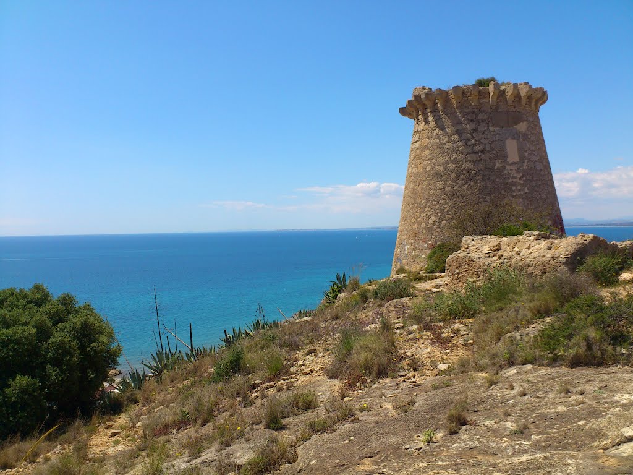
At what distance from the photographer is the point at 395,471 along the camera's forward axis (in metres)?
3.21

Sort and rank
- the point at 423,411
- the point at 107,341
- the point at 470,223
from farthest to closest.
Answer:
the point at 470,223 → the point at 107,341 → the point at 423,411

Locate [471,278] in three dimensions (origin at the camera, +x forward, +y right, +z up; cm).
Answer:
(906, 352, -92)

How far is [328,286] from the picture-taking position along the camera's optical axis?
4925 cm

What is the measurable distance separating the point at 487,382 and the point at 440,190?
9.64 metres

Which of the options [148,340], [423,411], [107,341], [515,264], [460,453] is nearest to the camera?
[460,453]

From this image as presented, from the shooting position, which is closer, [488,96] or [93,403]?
[93,403]

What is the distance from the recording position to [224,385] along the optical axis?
753 centimetres

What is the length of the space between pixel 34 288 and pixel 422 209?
11.8 m

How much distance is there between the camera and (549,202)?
526 inches

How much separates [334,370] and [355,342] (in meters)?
0.68

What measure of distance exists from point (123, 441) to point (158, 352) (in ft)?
20.8

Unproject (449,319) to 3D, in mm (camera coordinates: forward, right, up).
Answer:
(7359, 2458, -1511)

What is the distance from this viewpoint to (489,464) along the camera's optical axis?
2.94 meters

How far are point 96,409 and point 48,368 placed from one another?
1.41 m

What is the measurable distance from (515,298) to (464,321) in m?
0.99

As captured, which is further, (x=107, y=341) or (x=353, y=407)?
(x=107, y=341)

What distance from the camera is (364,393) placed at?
17.3ft

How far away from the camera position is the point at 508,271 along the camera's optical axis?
7.68 m

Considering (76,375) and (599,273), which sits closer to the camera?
(599,273)

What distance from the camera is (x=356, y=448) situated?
150 inches

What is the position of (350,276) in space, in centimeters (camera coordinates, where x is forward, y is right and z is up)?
(1451, 123, -143)

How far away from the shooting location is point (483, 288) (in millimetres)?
7516
